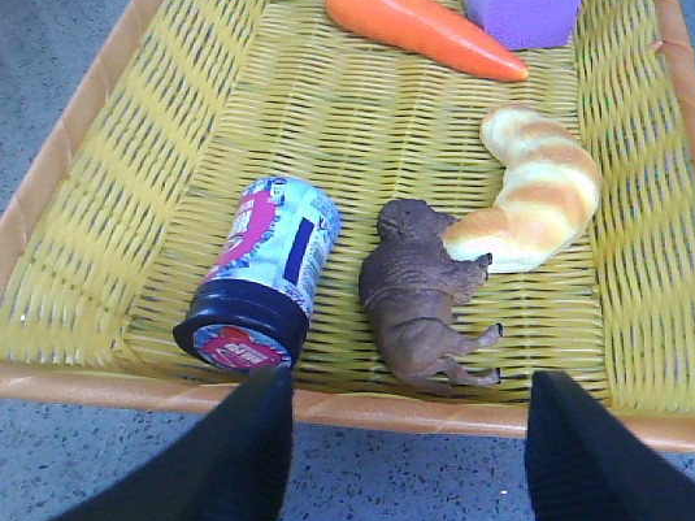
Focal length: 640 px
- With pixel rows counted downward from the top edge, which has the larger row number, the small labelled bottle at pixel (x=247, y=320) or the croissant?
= the small labelled bottle
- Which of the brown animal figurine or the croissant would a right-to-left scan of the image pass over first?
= the croissant
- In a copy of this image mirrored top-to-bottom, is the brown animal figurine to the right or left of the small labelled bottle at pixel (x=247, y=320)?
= right
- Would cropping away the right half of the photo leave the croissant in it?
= no
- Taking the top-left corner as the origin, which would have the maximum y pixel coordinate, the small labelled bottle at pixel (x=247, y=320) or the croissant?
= the small labelled bottle
